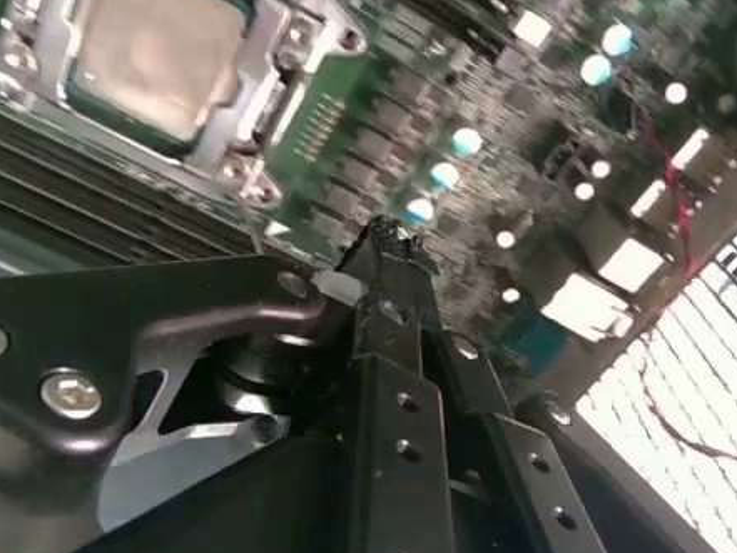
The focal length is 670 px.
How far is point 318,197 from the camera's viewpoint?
0.718ft

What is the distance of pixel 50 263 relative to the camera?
228mm

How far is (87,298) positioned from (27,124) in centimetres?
15.0

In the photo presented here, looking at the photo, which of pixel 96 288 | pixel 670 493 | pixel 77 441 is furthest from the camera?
pixel 670 493

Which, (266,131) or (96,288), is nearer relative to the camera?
(96,288)

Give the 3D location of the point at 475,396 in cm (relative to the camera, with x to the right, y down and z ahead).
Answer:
(1.7, 2.0, 10.8)

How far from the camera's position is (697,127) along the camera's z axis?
0.644 ft

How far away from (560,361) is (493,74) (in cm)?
9.9

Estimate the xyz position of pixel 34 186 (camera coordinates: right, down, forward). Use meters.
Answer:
(-0.109, -0.030, 0.213)

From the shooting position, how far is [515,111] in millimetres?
206

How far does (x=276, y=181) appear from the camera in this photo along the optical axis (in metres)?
0.216

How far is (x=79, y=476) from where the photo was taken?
6.6 cm

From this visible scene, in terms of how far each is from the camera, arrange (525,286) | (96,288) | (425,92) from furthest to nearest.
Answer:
(525,286), (425,92), (96,288)

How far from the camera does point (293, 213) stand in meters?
0.221

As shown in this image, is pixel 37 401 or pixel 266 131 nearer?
pixel 37 401

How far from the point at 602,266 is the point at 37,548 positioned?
17.7cm

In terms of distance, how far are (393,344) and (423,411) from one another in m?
0.020

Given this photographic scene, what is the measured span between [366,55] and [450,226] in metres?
0.062

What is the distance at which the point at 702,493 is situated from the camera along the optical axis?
16.0cm

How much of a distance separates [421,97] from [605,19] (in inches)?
2.20

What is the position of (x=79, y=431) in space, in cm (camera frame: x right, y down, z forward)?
(-2.9, 1.5, 6.4)

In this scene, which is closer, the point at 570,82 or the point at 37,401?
the point at 37,401

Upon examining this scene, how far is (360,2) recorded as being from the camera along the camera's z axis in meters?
0.189
